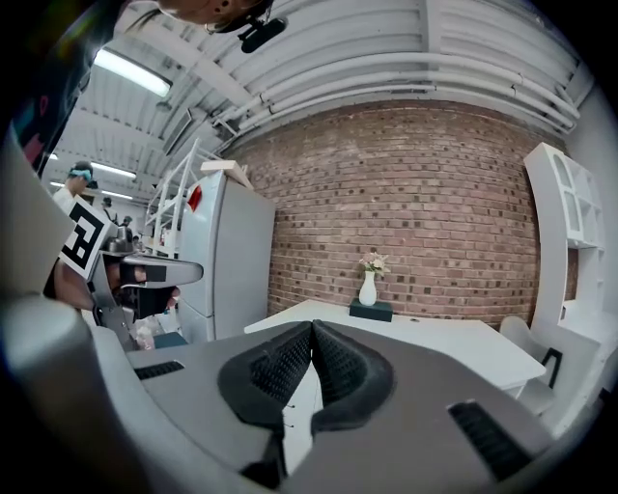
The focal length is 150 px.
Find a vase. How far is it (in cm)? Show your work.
Location: (368, 295)
Opposite edges: (367, 271), (367, 305)
Size in pixels = 305 - 271 = 34 px
Physical size ≈ 20.5 cm
Depth = focal length * physical size / size in pixels = 150 * 20.5 / 34 = 90.4 cm
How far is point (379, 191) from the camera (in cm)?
96.8
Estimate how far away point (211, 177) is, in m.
0.786
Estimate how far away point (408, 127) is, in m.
0.888
